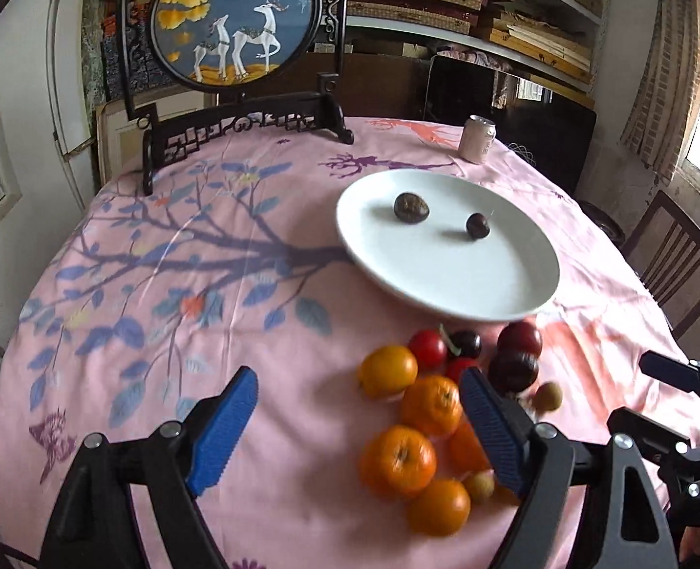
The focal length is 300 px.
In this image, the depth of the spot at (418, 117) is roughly 1112 millimeters.
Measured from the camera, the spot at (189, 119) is 405 millimeters away.
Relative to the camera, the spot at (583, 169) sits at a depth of 1192 millimeters.
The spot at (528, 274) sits 294 millimeters from the camera.
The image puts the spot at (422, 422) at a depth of 167 millimeters.
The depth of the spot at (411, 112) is 1098 millimeters.
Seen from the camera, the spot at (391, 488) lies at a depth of 138 millimeters.
